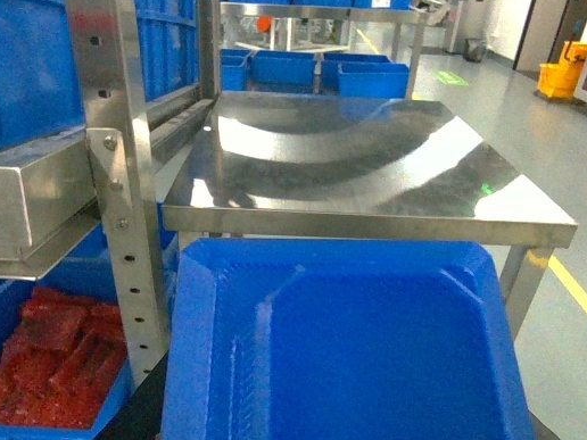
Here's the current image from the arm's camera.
Which is farther from the spot the photo was taken from, point x=356, y=290 or point x=101, y=159? Answer in a sentence. Answer: Point x=101, y=159 is deeper.
Which is farther from the spot the photo was taken from, point x=267, y=273 or point x=173, y=22? Answer in a sentence. Answer: Point x=173, y=22 is deeper.
Which is farther from the spot the photo was taken from, point x=61, y=80 or point x=1, y=360? Answer in a sentence. Answer: Point x=1, y=360 is deeper.
In this picture, how far from the camera is point x=192, y=66? Round it. Answer in a sentence. Answer: It's 46 inches away.
How far off is point x=1, y=360 from point x=356, y=290? Round it. Tell me briefly. Answer: Estimated: 38 inches.
Please estimate how far point x=267, y=273 lies from point x=61, y=80. Round it. Answer in a sentence. Answer: It comes to 25 inches.
